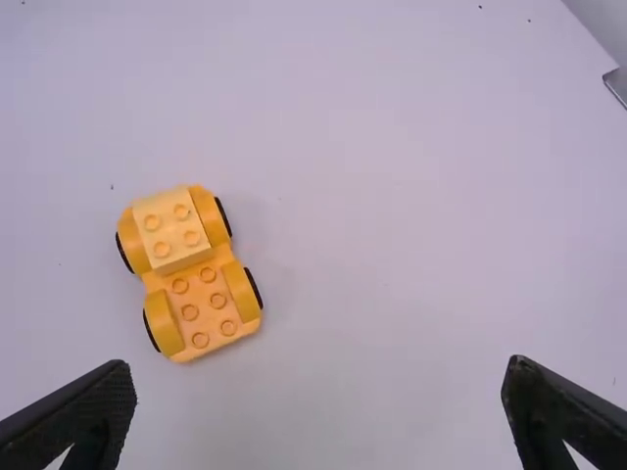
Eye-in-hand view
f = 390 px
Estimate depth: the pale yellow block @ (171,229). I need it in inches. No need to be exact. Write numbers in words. eight inches
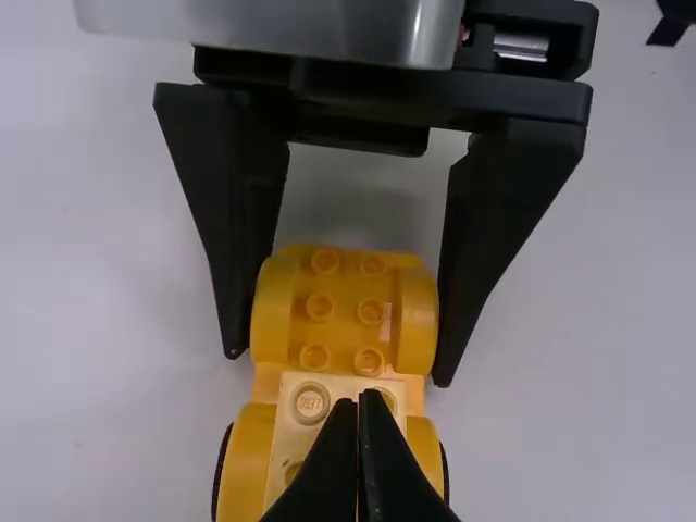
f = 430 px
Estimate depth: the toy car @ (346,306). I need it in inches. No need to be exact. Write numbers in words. five inches
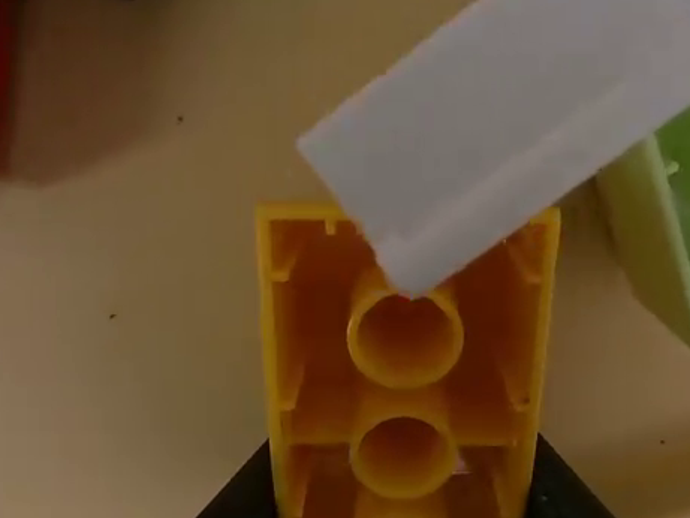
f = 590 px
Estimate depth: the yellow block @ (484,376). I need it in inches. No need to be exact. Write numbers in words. three inches
